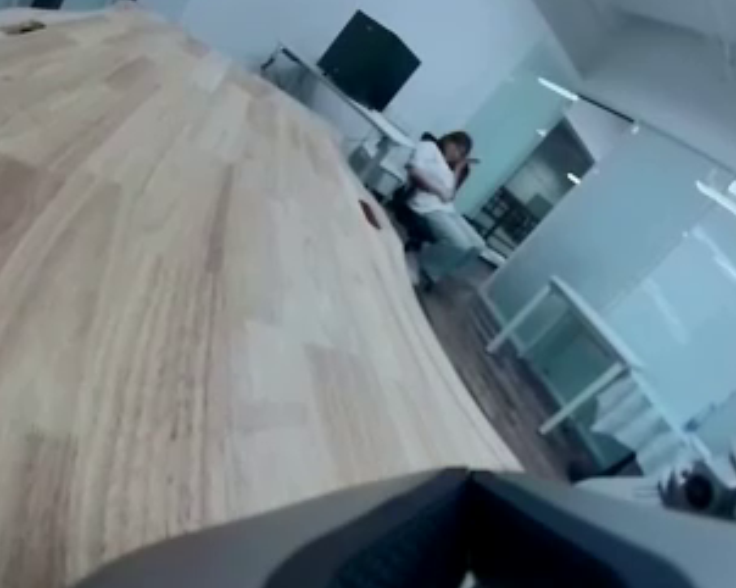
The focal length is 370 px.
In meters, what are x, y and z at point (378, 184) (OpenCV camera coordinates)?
(0.085, -1.058, 3.496)

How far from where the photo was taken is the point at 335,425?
283 millimetres

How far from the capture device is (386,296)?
1.681 ft

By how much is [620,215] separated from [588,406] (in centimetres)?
176.5

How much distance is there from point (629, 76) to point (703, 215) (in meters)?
1.979

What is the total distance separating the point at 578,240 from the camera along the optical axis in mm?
3035

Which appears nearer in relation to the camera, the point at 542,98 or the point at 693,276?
the point at 693,276

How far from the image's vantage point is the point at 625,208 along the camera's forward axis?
8.980 ft

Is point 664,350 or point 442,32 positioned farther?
point 442,32

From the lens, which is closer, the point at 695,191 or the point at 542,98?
the point at 695,191

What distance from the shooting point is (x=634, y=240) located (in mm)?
2585

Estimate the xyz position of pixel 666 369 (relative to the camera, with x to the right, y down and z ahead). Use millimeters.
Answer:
(2147, 579, 2092)

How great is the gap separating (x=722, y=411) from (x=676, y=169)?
212.7 cm

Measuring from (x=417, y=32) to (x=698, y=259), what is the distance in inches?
122.16

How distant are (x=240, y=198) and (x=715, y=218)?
3.323 metres

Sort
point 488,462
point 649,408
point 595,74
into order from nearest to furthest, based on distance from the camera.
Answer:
point 488,462, point 649,408, point 595,74

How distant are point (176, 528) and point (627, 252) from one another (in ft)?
11.091

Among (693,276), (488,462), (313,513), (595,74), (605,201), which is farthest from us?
(595,74)

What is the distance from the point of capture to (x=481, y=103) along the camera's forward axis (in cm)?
347.0

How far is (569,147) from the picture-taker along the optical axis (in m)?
3.718

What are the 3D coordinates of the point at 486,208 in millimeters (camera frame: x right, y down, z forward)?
(1447, -1082, 4350)

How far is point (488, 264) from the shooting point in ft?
14.169

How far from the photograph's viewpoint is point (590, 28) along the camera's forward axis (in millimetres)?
3113
